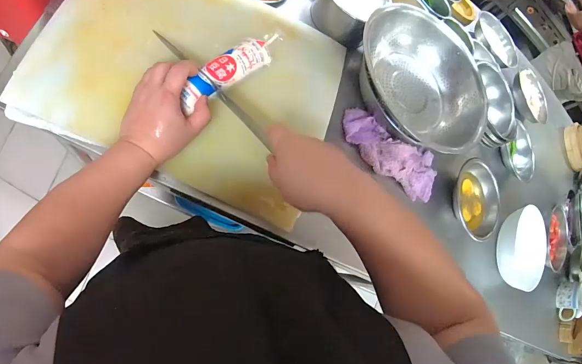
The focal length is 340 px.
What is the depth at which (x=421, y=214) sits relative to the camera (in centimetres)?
63.1

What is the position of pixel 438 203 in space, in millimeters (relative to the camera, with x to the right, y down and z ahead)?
(308, 42, 644)

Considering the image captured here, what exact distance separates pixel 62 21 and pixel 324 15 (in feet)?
1.484

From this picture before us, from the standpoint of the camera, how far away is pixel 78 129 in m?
0.408

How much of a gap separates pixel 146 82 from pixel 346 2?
36.2 centimetres

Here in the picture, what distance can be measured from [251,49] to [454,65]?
0.395 m

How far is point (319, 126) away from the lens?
52.2 cm

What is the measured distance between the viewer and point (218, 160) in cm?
45.3

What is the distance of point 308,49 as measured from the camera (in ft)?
1.736

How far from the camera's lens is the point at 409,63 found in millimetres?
570

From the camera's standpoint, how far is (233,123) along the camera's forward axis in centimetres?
45.2

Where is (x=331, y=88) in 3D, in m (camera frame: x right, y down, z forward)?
(0.072, -0.151, 0.542)

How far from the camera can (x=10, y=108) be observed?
36.9cm

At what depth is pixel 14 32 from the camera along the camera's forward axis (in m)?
0.642

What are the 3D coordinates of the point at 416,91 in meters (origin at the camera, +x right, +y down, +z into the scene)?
(0.240, -0.160, 0.577)

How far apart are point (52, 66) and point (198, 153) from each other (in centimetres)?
26.4
